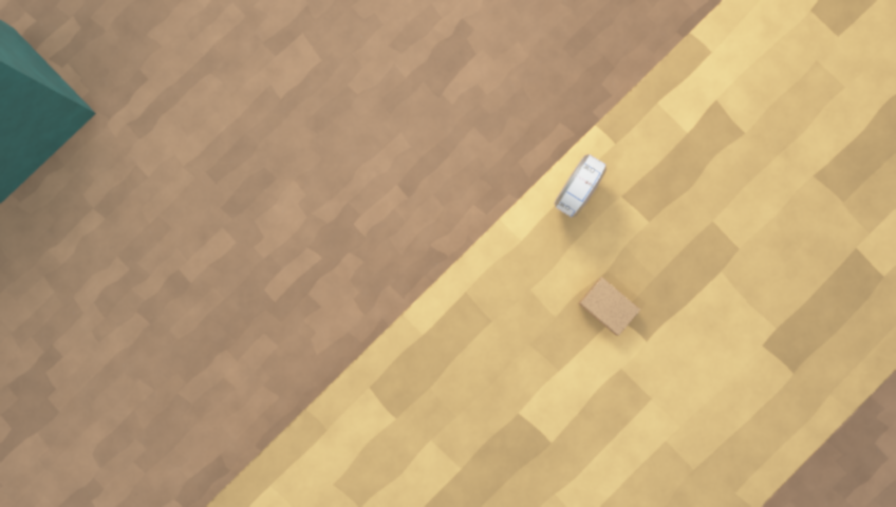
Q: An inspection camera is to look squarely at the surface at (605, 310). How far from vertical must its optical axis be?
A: 0°.
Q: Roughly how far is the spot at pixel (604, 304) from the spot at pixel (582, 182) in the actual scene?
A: 7.0 inches.
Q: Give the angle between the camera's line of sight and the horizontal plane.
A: 86°.
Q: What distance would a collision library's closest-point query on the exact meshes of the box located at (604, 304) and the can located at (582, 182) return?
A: 3.6 inches.
